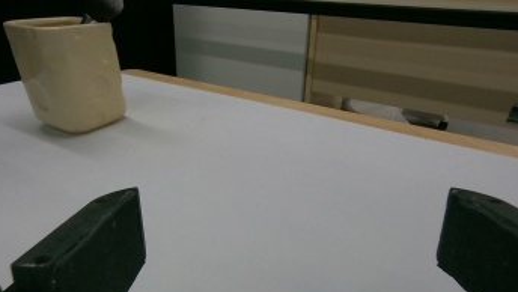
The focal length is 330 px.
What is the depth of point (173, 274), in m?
0.20
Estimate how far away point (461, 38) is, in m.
1.19
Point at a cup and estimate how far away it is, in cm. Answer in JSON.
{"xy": [67, 71], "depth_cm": 32.8}
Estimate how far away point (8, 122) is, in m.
0.39
